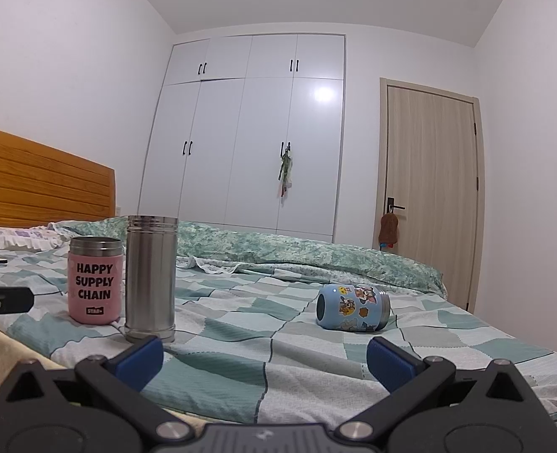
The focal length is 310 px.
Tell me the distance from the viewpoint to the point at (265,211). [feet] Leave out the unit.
8
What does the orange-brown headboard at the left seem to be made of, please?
It seems to be made of wood.
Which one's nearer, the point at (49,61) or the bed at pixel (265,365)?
bed at pixel (265,365)
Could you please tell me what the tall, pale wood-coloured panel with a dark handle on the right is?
A door
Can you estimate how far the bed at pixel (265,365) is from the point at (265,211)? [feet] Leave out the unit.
7
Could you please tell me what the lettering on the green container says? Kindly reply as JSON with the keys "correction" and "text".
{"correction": "The container with the lettering is pink, not green.", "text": "HAPPY SUPPLY CHAIN"}
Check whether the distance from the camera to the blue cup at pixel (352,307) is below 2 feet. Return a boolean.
True
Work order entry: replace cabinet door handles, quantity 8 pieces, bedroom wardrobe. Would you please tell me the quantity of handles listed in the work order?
8 pieces
